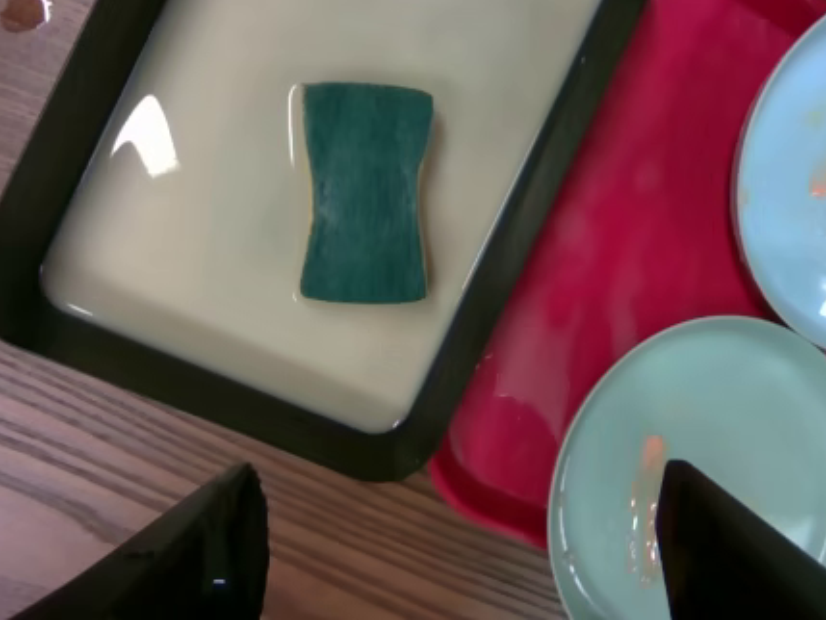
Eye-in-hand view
Was the camera aimed too far left to have the red tray seen at 636,270 centred?
yes
Between saying the red tray seen at 636,270 is on the photo's right and saying it is on the photo's left, which is the mistake, the first or the second?
the second
